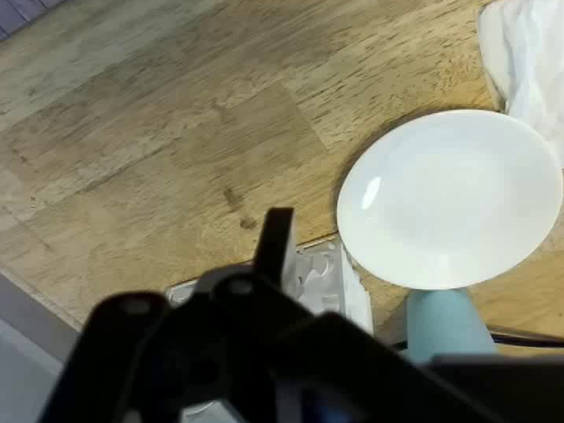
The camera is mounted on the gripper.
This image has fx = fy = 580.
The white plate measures 6.7 in across.
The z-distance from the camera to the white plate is 17.2 in.
